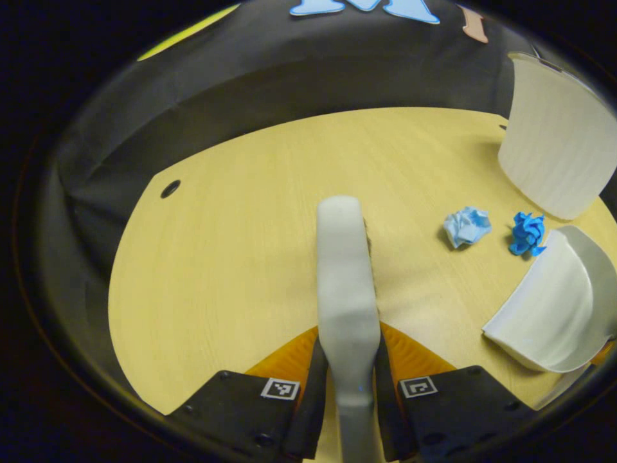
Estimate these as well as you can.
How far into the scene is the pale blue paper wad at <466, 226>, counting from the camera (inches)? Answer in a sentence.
In this image, the depth of the pale blue paper wad at <466, 226> is roughly 5.8 in.
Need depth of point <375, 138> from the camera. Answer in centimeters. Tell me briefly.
Point <375, 138> sits 31.7 cm from the camera.
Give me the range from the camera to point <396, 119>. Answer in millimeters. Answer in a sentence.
Seen from the camera, point <396, 119> lies at a depth of 359 mm.
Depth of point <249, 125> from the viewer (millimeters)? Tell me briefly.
The camera sees point <249, 125> at a depth of 435 mm.
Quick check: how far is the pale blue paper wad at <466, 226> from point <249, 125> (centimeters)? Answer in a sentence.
A straight line from the pale blue paper wad at <466, 226> to point <249, 125> would be 50.7 cm long.
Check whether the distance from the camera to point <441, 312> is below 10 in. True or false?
true
